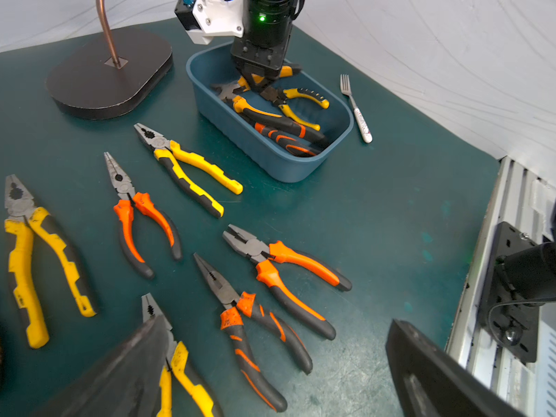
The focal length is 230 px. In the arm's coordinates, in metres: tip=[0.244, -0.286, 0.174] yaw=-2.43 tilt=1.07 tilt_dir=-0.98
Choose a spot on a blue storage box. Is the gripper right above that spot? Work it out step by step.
Blue storage box: pixel (258, 151)
Where the gripper would land: (243, 353)
Offset right in the image ≈ 0.001 m
Offset up in the image ≈ 0.221 m
Image right, in the arm's axes = (cos(yaw), sin(yaw)) = (cos(-2.43), sin(-2.43)) = (-0.757, -0.653)
Image up, in the arm's axes = (-sin(yaw), cos(yaw)) = (0.653, -0.757)
Move = offset right × image right + offset up × image up = 0.001 × (-0.757, -0.653) + 0.221 × (0.653, -0.757) = (0.144, -0.168) m
New position = tip + move = (0.244, -0.286) + (0.144, -0.168) = (0.388, -0.454) m
Distance to move = √(0.144² + (-0.168)²) = 0.221 m
Lined up (within 0.02 m)? 0.221 ≥ 0.02, so no
